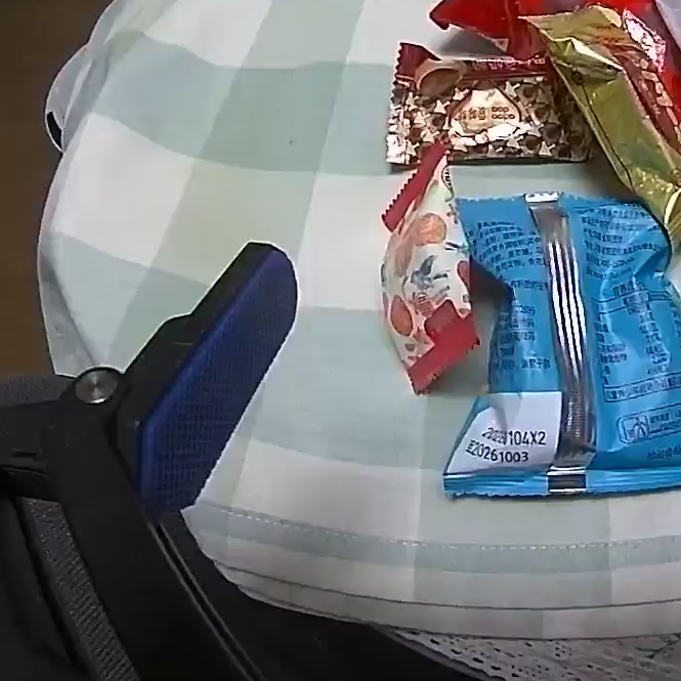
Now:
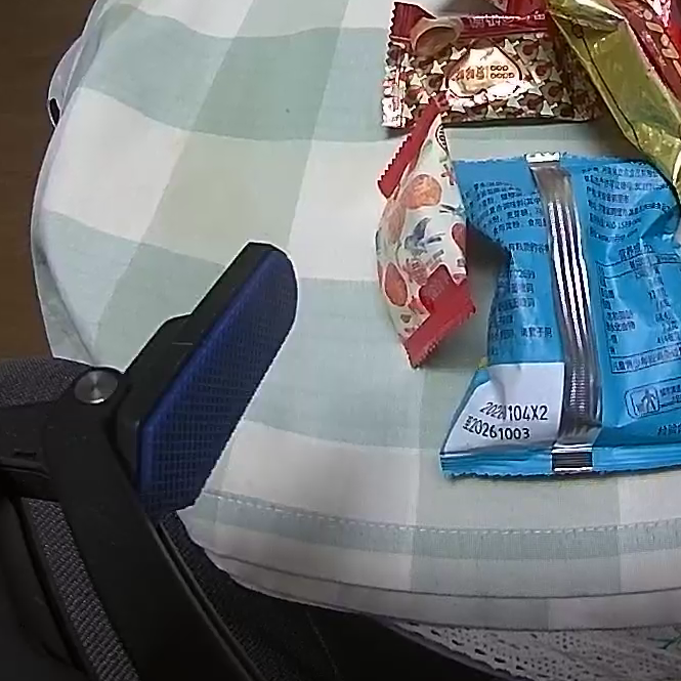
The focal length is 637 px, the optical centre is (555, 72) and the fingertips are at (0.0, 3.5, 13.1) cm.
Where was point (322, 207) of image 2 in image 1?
[328, 237]
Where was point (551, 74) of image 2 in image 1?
[549, 116]
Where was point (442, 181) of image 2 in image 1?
[447, 220]
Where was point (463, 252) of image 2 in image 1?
[468, 288]
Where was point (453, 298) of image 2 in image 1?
[457, 331]
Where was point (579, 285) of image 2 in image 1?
[575, 320]
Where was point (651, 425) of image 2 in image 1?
[641, 450]
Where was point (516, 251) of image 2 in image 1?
[518, 288]
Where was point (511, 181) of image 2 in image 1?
[512, 221]
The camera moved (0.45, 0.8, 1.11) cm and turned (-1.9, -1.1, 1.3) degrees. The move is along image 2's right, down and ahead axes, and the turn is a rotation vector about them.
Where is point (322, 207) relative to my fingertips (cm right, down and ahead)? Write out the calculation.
Match in image 1: (328, 237)
Lens distortion: noticeable, but triangulation still works here
Corrected for the turn = (328, 237) rotated by (1.9, 1.1, -1.3) degrees = (347, 219)
Shift in x = 347 - 322 = 25 px
Pixels from centre = 347 - 555 = -208 px
Depth = (focal length * move right - pixels from centre * move ahead) / shift = (637 * 0.45 - (-208) * 1.11) / 25 = (286.65 - (-230.88)) / 25 = 517.53 / 25 = 20.7 cm
Right of the camera ~ -8.1 cm
Down from the camera ~ 4.7 cm
From the fingertips = (right, down, depth) - fingertips = (-8.1, 4.7, 20.7) - (0.0, 3.5, 13.1) = (-8.1, 1.2, 7.6) cm
Between the fingers? no
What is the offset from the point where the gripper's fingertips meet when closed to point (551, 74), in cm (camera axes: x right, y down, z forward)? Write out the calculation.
Match in image 1: (549, 116)
Lens distortion: small
Corrected for the turn = (549, 116) rotated by (1.9, 1.1, -1.3) degrees = (562, 95)
Shift in y = 95 - 74 = 21 px
Pixels from centre = 95 - 72 = 23 px
Depth = (focal length * move down - pixels from centre * move ahead) / shift = (637 * 0.8 - 23 * 1.11) / 21 = (509.6 - 25.53) / 21 = 484.07 / 21 = 23.1 cm
Right of the camera = (x - centre x) * depth / focal length = (551 - 555) * 23.1 / 637 = -0.1 cm
Down from the camera = (y - centre y) * depth / focal length = (74 - 72) * 23.1 / 637 = 0.1 cm
From the fingertips = (right, down, depth) - fingertips = (-0.1, 0.1, 23.1) - (0.0, 3.5, 13.1) = (-0.1, -3.4, 10.0) cm
Between the fingers? no
